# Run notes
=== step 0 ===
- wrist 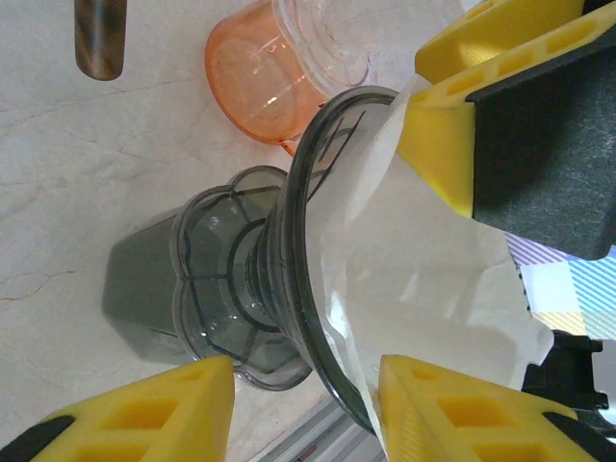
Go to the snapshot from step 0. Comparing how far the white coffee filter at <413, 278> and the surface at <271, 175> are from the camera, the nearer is the white coffee filter at <413, 278>.
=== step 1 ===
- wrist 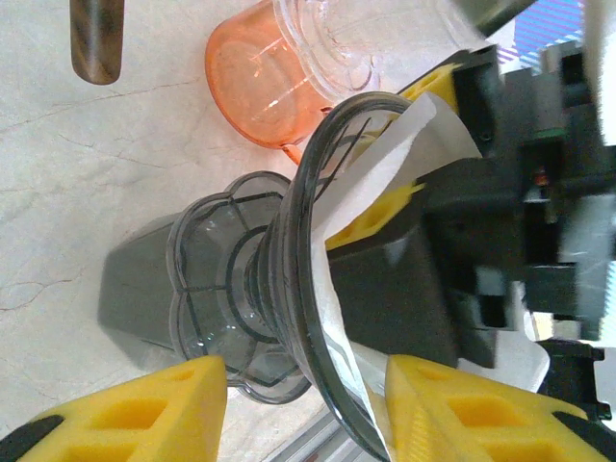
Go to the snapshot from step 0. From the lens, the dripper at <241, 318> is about 15.1 cm away.
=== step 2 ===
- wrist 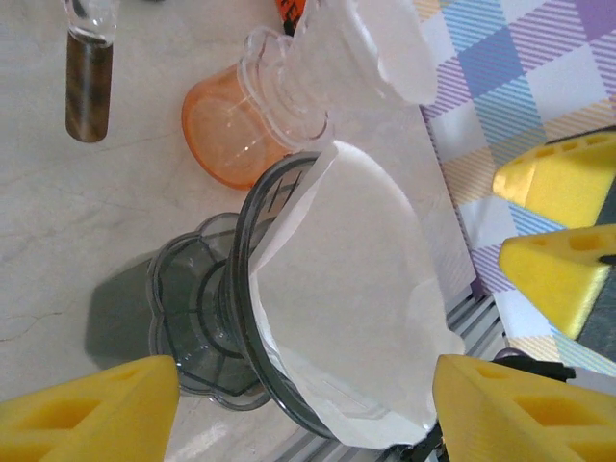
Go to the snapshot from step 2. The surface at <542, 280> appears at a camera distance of 14.1 cm.
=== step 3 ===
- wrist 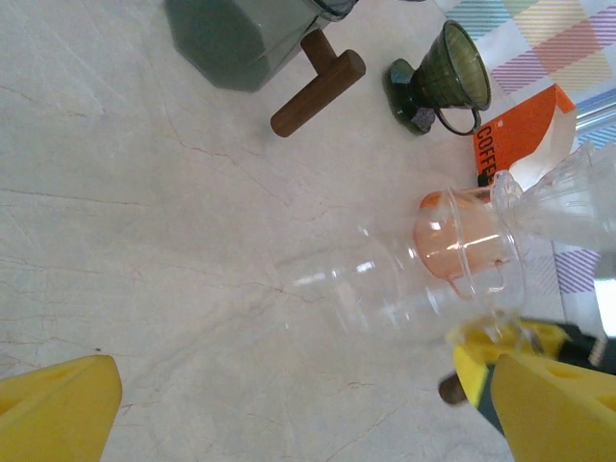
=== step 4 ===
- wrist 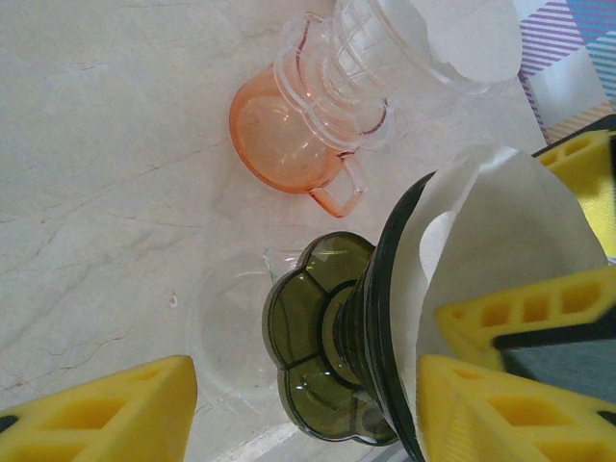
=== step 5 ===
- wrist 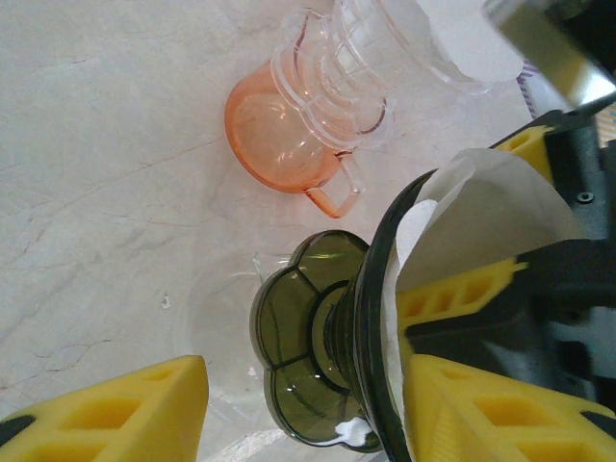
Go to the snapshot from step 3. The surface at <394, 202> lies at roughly 40.1 cm from the camera.
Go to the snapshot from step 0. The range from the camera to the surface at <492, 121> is 9.0 cm.
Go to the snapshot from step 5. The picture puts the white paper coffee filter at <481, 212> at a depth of 11.9 cm.
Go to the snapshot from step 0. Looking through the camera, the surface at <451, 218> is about 13.4 cm away.
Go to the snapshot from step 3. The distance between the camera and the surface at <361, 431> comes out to 29.2 cm.
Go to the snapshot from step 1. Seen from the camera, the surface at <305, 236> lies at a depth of 8.1 cm.
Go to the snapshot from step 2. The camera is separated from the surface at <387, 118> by 58.7 cm.
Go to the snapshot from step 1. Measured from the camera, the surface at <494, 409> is 6.9 cm away.
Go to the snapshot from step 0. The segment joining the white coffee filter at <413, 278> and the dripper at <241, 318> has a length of 6.8 cm.
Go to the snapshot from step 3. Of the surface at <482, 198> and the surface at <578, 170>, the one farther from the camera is the surface at <482, 198>.
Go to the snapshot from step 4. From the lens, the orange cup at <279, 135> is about 31.4 cm away.
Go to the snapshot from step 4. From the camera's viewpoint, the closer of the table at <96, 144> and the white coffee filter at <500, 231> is the white coffee filter.
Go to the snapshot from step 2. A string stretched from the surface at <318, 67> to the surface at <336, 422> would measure 18.7 cm.
